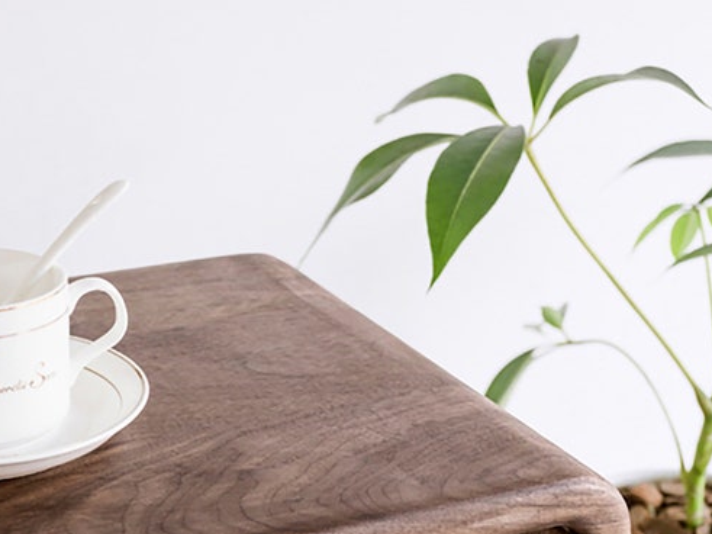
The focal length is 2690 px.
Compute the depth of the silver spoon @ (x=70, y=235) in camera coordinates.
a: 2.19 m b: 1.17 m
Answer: b
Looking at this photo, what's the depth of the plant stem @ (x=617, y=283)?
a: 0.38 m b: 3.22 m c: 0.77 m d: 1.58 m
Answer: d
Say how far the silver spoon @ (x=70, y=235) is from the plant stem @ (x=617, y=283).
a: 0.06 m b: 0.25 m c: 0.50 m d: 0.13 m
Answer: c
